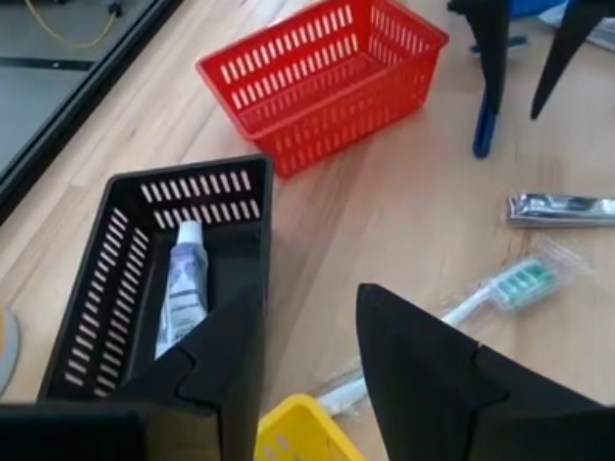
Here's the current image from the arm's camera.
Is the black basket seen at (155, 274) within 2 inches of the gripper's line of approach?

no

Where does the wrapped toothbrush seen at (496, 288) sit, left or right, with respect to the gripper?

Should be right.

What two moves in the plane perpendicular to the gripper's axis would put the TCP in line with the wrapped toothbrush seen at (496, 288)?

The gripper should go 11.0 centimeters to the right and 6.7 centimeters down.

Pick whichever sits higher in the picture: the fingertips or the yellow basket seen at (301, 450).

In the picture, the fingertips appear higher than the yellow basket seen at (301, 450).

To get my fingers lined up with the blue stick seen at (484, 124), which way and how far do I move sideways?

13.2 centimeters to the right, approximately.

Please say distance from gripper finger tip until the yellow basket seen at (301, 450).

It's 13.2 centimeters.

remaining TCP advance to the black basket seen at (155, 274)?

Close to 20.9 centimeters.

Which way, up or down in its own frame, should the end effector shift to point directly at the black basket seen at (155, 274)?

In the end effector's frame, the vertical direction toward the black basket seen at (155, 274) is down.

